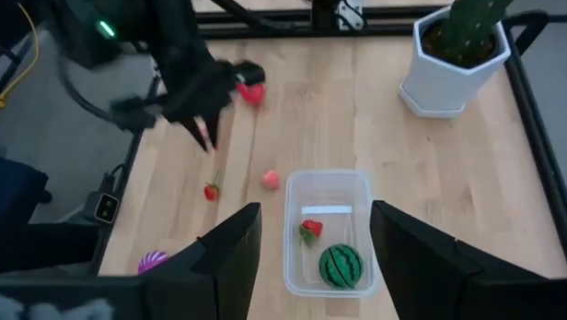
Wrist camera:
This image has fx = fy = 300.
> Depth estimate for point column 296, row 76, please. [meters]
0.629 meters
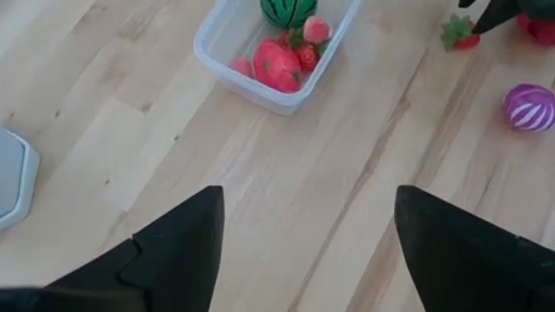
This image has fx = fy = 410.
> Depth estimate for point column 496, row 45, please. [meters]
0.463 meters
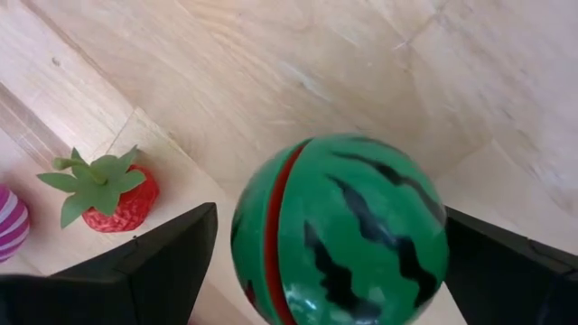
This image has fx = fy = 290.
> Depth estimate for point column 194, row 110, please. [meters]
0.124 meters
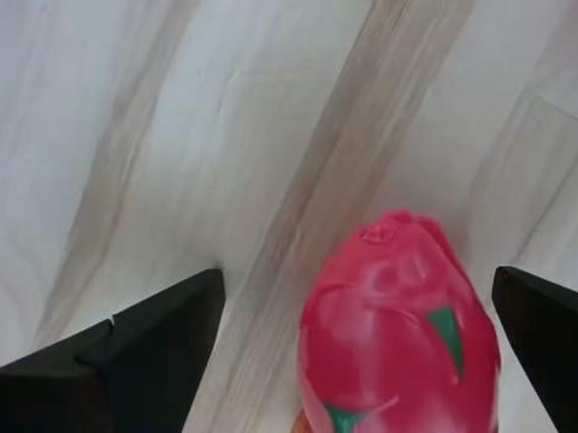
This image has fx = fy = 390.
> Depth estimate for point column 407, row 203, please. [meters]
0.105 meters
